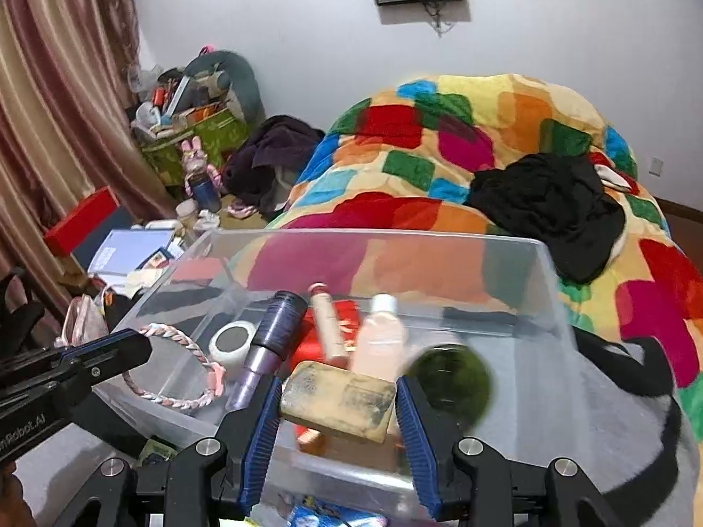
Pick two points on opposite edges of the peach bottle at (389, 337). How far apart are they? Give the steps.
Actual size ≈ 3.1 cm
Edges: (358, 330), (406, 342)
Size in pixels = √((406 - 358)² + (342 - 330)²) = 49 px
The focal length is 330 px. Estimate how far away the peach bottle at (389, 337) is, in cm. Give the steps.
Depth = focal length × actual size / size in pixels = 330 × 3.1 / 49 = 20.9 cm
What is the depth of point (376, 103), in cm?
68.8
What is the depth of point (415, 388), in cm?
10.4
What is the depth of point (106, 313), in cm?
59.4
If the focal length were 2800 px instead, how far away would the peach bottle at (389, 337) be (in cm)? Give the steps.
Depth = focal length × actual size / size in pixels = 2800 × 3.1 / 49 = 177.1 cm
